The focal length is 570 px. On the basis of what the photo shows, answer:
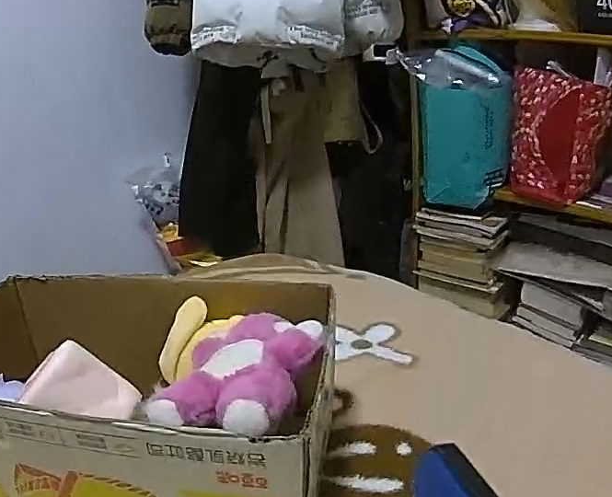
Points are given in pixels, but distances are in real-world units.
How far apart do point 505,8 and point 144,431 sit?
115.8cm

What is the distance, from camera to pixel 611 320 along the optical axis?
1.057m

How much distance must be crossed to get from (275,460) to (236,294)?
0.150 meters

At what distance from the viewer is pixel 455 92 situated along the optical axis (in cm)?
107.2

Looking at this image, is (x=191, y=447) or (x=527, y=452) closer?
(x=191, y=447)

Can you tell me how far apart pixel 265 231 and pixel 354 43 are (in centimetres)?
49.7

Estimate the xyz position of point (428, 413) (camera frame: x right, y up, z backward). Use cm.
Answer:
(9.8, -12.4, -42.1)

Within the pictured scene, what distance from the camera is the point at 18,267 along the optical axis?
4.120ft

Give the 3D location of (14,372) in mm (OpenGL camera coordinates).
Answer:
(-221, -95, -387)

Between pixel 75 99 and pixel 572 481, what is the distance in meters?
1.297

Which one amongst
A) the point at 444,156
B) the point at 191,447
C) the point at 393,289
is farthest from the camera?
the point at 444,156

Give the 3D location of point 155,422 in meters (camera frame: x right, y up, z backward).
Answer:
(-0.068, -0.081, -0.249)

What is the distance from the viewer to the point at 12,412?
0.813 ft

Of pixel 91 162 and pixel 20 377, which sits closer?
pixel 20 377

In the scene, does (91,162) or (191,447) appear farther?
(91,162)

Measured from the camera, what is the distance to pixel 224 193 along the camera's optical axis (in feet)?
4.234

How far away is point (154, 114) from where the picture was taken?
142.1cm

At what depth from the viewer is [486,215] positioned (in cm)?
117.7

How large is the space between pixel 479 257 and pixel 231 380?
1016 mm

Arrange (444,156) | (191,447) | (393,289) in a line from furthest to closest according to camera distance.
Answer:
(444,156) > (393,289) > (191,447)

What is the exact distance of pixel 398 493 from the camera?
13.38 inches

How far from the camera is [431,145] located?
3.819ft

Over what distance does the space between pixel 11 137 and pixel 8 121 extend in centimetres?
3.9
